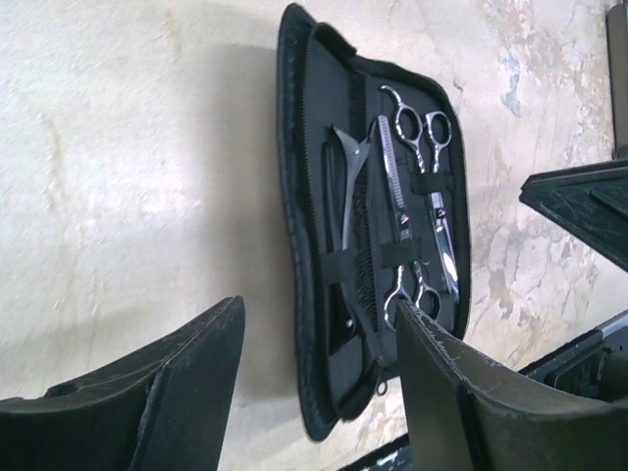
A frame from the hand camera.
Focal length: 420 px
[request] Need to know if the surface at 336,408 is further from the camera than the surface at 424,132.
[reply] no
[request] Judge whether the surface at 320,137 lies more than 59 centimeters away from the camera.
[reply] no
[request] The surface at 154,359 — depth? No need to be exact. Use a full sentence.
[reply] The z-distance from the camera to the surface at 154,359 is 9 centimeters.
